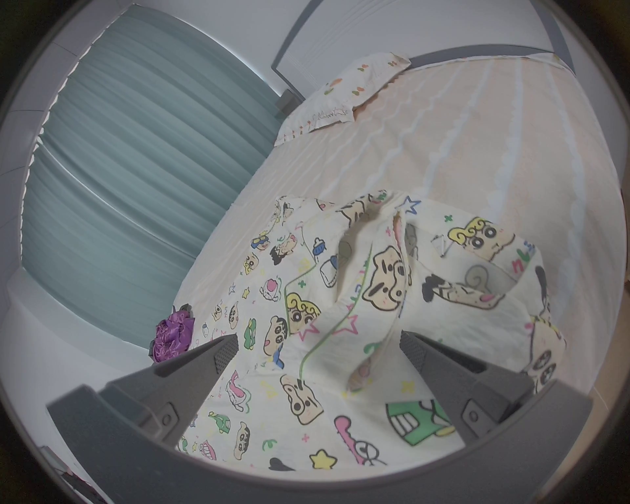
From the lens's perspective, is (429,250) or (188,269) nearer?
(429,250)

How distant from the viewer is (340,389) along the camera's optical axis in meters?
0.09

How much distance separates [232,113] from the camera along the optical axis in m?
1.08

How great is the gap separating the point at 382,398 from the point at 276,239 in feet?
0.88

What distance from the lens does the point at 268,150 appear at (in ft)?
4.44

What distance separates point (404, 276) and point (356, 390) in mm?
86

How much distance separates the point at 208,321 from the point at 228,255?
0.742 ft

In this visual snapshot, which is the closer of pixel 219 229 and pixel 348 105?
pixel 348 105

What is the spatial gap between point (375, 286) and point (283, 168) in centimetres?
58.6

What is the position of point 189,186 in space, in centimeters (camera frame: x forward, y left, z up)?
(116.0, 104.6, 54.8)

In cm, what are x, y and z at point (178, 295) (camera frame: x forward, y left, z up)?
(111.3, 108.6, -34.6)

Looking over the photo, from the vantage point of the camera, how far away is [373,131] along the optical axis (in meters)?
0.27

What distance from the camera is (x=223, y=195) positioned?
4.349 ft

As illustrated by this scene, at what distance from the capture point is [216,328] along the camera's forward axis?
12.25 inches

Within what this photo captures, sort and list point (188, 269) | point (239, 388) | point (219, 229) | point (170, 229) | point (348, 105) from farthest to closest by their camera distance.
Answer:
point (188, 269), point (170, 229), point (219, 229), point (348, 105), point (239, 388)

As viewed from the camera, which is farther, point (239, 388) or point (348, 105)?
point (348, 105)

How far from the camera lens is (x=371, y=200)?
16.3cm

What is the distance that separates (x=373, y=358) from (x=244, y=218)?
0.62 m

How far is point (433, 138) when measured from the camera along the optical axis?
6.59 inches

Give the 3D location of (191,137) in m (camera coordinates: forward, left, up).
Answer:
(1.002, 0.988, 0.919)

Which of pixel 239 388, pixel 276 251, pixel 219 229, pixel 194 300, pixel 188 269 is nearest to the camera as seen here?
pixel 239 388

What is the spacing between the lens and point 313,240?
180 mm

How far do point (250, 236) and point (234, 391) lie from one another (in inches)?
13.89
